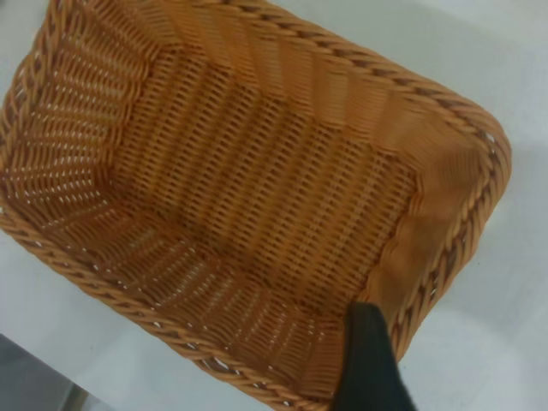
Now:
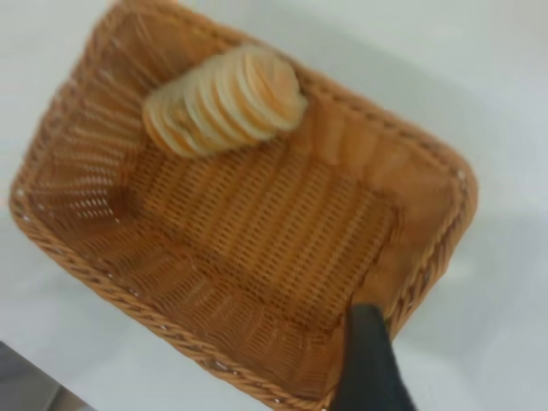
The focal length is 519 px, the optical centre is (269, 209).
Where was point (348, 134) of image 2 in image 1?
[354, 93]
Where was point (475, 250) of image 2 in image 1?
[507, 218]
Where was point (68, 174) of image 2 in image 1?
[44, 155]
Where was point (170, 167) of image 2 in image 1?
[159, 140]
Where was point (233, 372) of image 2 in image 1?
[235, 371]
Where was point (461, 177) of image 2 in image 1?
[491, 140]
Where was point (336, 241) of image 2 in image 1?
[347, 214]
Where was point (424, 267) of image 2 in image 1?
[448, 248]
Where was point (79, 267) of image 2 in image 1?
[60, 261]
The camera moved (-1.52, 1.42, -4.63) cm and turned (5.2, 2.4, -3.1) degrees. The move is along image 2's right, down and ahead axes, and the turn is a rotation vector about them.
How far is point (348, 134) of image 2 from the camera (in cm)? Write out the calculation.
Match in image 1: (354, 93)
Lens distortion: small
Without the rotation = (354, 93) rotated by (-5.2, -2.4, 3.1) degrees = (335, 146)
Parallax in x = 335 - 348 = -13 px
Pixels from centre = 335 - 269 = 66 px
Depth = (focal length * move right - pixels from centre * move ahead) / parallax = (519 * (-1.52) - 66 * (-4.63)) / (-13) = (-788.88 - (-305.58)) / (-13) = -483.3 / (-13) = 37.2 cm
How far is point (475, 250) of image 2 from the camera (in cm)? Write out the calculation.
Match in image 1: (507, 218)
Lens distortion: small
Without the rotation = (507, 218) rotated by (-5.2, -2.4, 3.1) degrees = (481, 277)
Parallax in y = 277 - 250 = 27 px
Pixels from centre = 277 - 209 = 68 px
Depth = (focal length * move down - pixels from centre * move ahead) / parallax = (519 * 1.42 - 68 * (-4.63)) / 27 = (736.98 - (-314.84)) / 27 = 1051.82 / 27 = 39.0 cm
